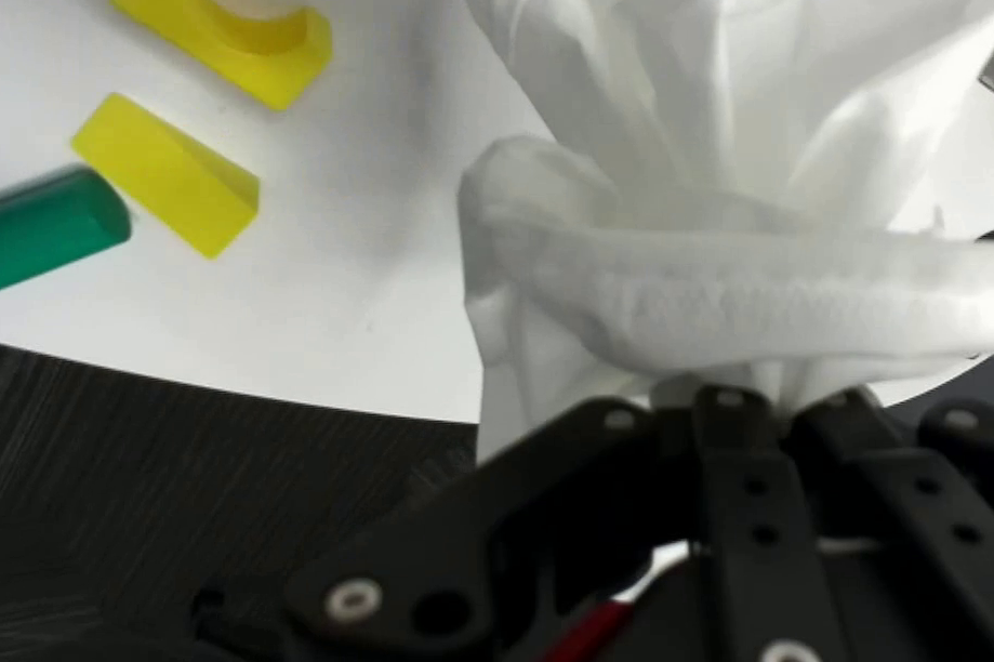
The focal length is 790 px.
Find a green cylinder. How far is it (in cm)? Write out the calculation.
Position in the image: (24, 234)
Edge pixels: (7, 190), (39, 275)
Size in the image = sqrt((39 - 7)^2 + (275 - 190)^2) = 91 px
Physical size: about 3.3 cm
Distance from the camera = focal length * physical size / size in the image = 790 * 3.3 / 91 = 28.6 cm
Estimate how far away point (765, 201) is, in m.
0.136
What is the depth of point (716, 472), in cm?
10.0
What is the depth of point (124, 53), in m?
0.276
